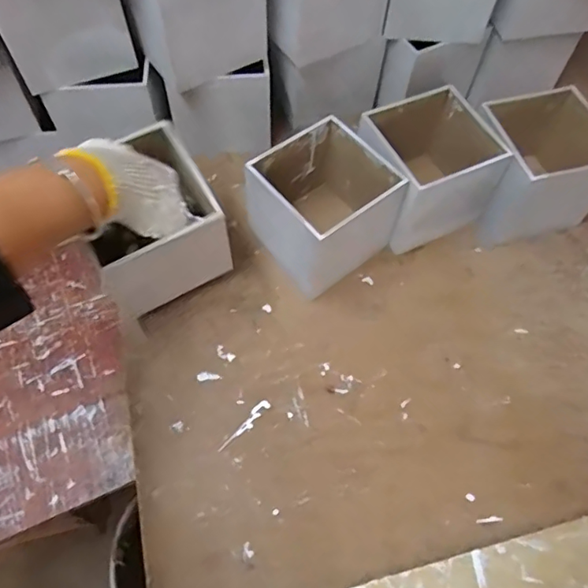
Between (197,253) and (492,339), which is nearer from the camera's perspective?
(197,253)

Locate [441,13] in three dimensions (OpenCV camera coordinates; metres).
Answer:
(0.161, -0.307, 0.572)

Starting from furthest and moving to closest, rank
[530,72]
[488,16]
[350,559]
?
[530,72] → [488,16] → [350,559]

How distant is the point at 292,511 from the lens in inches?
17.67

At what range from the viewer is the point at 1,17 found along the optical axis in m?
0.47

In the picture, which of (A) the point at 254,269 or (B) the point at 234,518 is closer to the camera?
(B) the point at 234,518

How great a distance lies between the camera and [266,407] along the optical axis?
0.49 metres

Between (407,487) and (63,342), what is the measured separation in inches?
19.70

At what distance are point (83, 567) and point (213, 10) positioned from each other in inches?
39.41

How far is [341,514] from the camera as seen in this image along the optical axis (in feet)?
1.48

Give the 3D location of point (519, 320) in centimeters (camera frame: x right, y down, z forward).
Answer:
(23.5, 2.7, 54.4)

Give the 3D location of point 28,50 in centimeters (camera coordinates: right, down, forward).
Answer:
(-25.8, -23.7, 50.8)

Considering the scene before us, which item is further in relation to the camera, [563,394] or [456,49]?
[456,49]

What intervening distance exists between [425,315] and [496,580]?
244 millimetres

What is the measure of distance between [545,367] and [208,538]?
357 millimetres

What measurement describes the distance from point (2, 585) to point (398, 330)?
94.7 centimetres

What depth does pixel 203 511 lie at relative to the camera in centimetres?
44.7

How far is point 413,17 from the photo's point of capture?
577mm

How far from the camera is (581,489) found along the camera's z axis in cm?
46.4

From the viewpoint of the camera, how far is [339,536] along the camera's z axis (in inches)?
17.41

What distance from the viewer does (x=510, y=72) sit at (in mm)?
674

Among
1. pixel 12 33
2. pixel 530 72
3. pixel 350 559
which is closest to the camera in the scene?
pixel 350 559

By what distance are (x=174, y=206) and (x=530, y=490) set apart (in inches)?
15.53
